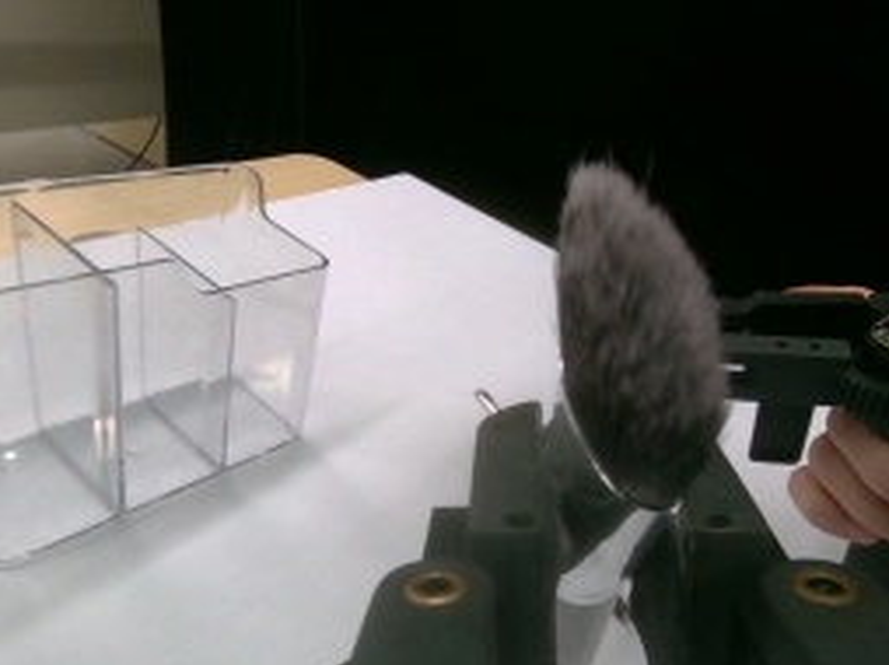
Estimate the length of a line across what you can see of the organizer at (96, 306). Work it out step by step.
True size ~ 11.2 cm
Edge pixels: (70, 180), (156, 498)
Size in the image = sqrt((156 - 70)**2 + (498 - 180)**2) = 329 px
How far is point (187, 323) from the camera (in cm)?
24.5
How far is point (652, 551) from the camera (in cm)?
8.9
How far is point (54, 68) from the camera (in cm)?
139.4
